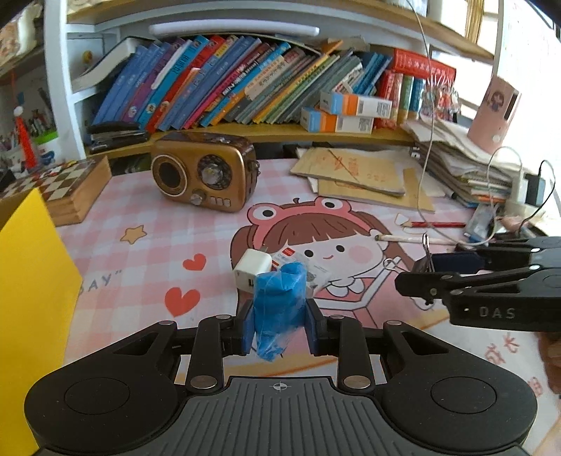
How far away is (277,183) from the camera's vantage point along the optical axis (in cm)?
39.1

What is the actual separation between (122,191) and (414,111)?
0.722m

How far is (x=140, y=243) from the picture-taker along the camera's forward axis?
27.6 cm

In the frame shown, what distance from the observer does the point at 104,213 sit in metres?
0.318

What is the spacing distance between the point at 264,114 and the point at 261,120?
0.58 inches

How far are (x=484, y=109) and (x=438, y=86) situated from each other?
14.0 centimetres

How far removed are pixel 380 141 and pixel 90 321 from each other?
0.575m

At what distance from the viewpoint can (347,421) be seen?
0.046 metres

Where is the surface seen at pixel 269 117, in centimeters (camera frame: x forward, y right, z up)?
(49.8, -2.5, 25.8)

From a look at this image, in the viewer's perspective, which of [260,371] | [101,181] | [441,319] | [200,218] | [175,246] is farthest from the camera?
[101,181]

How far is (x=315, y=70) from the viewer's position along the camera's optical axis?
44.8cm

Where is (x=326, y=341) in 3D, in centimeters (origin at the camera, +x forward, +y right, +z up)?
(9.5, 1.7, -3.8)

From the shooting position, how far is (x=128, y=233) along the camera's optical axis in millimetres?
289

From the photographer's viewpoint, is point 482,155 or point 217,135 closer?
point 217,135

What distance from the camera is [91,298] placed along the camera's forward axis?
0.211 metres

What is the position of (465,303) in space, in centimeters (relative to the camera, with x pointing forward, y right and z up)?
(11.3, 9.9, -3.3)

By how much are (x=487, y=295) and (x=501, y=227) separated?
32.1cm

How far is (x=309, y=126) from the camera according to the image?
0.470m

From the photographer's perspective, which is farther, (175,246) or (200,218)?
(200,218)

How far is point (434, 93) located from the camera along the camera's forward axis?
1.482ft

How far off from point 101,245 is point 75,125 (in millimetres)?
273

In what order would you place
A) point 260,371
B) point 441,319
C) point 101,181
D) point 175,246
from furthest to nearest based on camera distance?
point 101,181 > point 175,246 > point 441,319 > point 260,371

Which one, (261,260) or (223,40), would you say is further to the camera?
(223,40)
